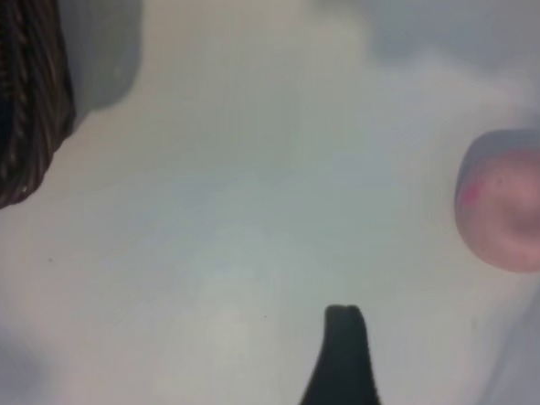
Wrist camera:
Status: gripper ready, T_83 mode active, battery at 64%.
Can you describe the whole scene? A pale, mostly empty surface is seen from above, with part of a dark woven basket at the upper left. A rounded pink object sits at the right edge, and a blurry dark shape, likely part of the gripper, reaches in from the bottom. Soft shadows fall across parts of the surface.
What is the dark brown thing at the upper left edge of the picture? Part of a woven basket
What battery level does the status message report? 64%
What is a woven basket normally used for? It is used for holding or carrying things.
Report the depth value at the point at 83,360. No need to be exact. roughly 0.24 meters
